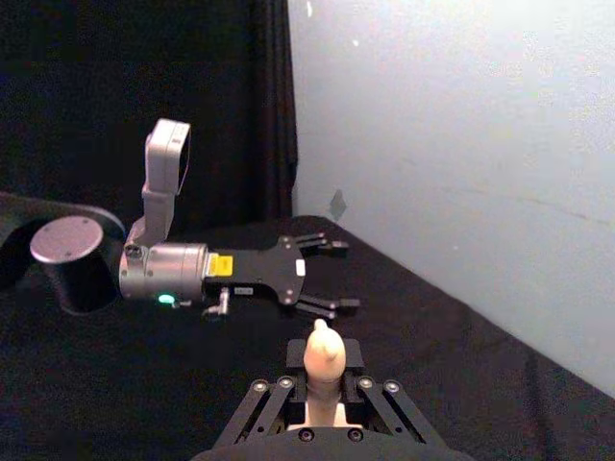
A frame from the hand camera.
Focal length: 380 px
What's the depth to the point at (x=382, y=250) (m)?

0.720

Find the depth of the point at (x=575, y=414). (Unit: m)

0.368

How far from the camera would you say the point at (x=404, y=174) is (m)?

0.631

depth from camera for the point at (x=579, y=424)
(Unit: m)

0.357

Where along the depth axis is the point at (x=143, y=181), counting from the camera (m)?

0.881

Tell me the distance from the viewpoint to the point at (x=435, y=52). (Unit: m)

0.528

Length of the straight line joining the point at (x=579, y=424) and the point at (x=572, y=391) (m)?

0.045

